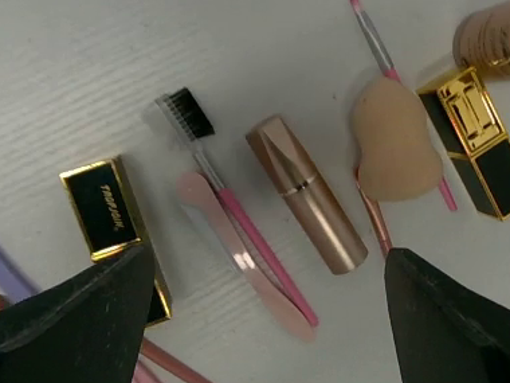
For a person facing the camera, which one is on their right, the peach sponge or the rose-gold tube?
=> the rose-gold tube
If a card slides sideways across the lens and the rose-gold tube is still visible after the peach sponge is hidden, which side did the card come from, right or left?
=> right
